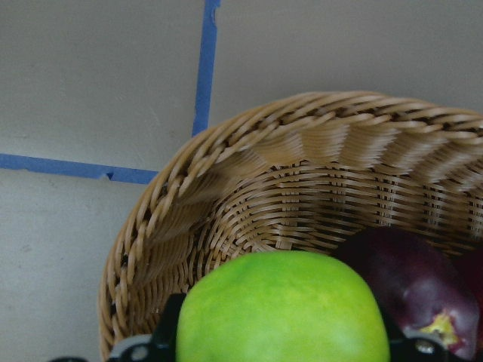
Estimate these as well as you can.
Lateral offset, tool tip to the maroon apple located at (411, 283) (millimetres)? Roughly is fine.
right: 71

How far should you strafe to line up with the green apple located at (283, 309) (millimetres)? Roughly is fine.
right: 3

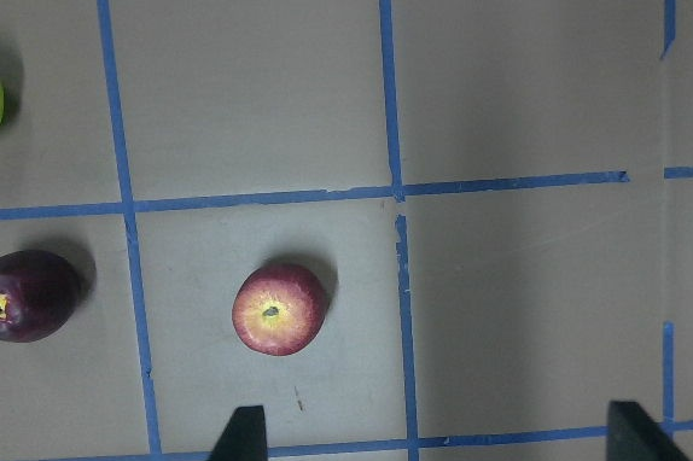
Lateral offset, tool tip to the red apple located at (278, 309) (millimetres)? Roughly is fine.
left: 104

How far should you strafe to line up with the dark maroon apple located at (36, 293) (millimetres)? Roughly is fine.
left: 299

